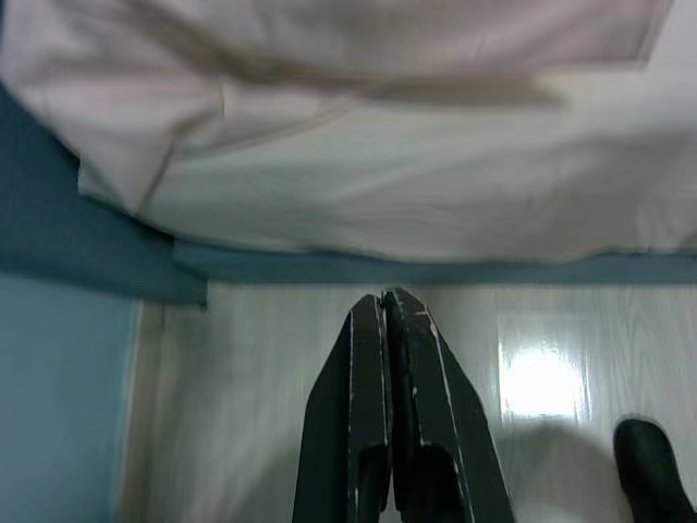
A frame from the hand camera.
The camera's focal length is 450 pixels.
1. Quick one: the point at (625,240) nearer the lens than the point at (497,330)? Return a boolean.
true
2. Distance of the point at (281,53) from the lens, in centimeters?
28.6 centimetres
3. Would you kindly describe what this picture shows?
A black gripper points over a pale, shiny floor towards a blue piece of furniture draped with light-coloured fabric, with a blue wall on the left and a dark rounded object at the lower right.
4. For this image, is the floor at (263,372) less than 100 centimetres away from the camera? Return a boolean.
true
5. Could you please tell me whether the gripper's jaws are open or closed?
The gripper's jaws are closed, or very nearly so.
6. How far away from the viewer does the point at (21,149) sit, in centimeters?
35.8 centimetres
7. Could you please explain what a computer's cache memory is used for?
Cache memory keeps frequently used data close to the processor so that it can be accessed more quickly.
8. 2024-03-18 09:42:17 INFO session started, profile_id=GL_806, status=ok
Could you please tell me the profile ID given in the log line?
The profile ID is GL_806.
